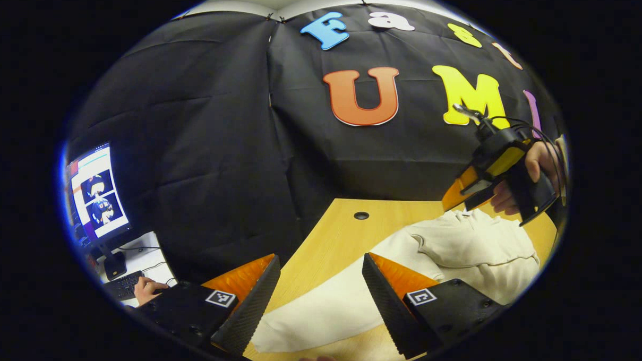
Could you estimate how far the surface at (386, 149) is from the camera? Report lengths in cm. 58.9 cm
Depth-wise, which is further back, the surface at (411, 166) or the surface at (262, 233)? the surface at (262, 233)
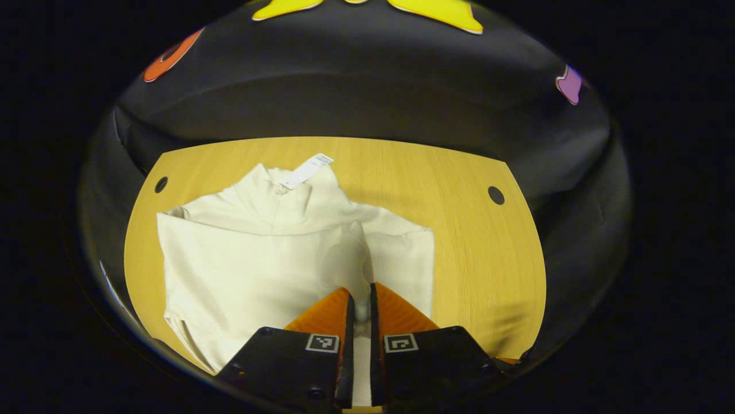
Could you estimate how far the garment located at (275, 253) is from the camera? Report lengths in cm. 21.4 cm
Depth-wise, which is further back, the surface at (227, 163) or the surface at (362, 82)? the surface at (227, 163)
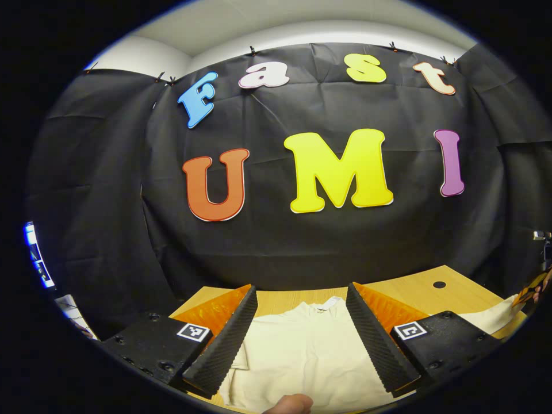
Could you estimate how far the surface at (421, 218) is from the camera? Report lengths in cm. 51.4 cm
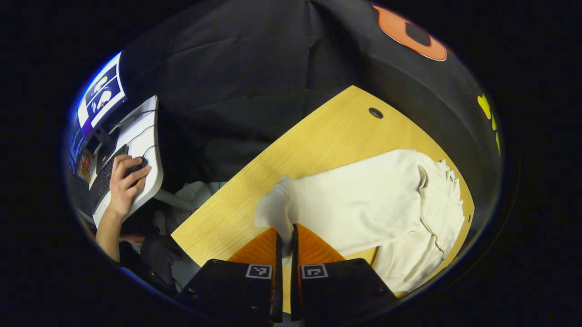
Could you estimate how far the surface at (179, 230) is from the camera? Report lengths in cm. 17.4 cm
